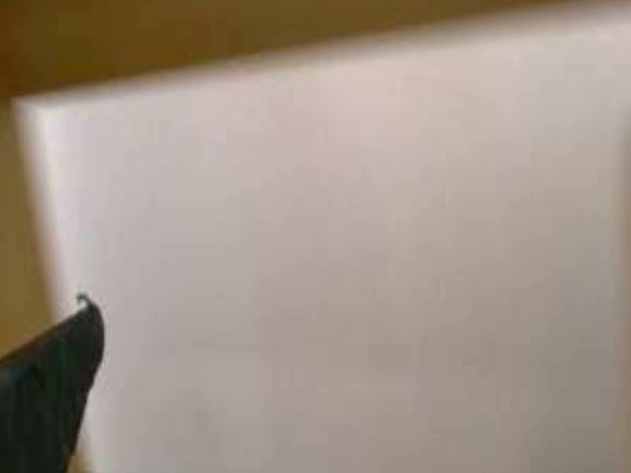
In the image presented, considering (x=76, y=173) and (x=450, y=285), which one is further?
(x=76, y=173)

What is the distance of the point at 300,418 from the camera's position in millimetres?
1030

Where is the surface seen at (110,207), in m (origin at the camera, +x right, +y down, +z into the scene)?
(-0.334, -0.034, 1.126)

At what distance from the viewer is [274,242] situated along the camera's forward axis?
3.288 feet

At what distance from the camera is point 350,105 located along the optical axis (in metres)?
0.92

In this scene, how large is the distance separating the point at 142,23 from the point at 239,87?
11.75 inches

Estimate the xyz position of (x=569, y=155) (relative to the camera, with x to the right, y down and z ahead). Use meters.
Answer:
(0.301, -0.071, 0.812)

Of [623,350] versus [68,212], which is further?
[68,212]

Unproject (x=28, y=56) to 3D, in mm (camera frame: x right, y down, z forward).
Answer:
(-311, -145, 763)

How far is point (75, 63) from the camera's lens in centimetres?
74.3

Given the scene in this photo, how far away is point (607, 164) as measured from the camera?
0.80 metres

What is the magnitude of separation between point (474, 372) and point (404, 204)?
193 mm

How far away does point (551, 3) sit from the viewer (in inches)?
20.82

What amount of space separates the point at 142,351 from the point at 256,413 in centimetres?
22.4

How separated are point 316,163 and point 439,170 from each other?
0.567 feet

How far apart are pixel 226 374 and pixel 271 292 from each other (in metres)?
0.14

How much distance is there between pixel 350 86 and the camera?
917 mm

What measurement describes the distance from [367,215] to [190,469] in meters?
0.47

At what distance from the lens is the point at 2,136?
740 mm

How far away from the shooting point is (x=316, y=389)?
3.310 ft
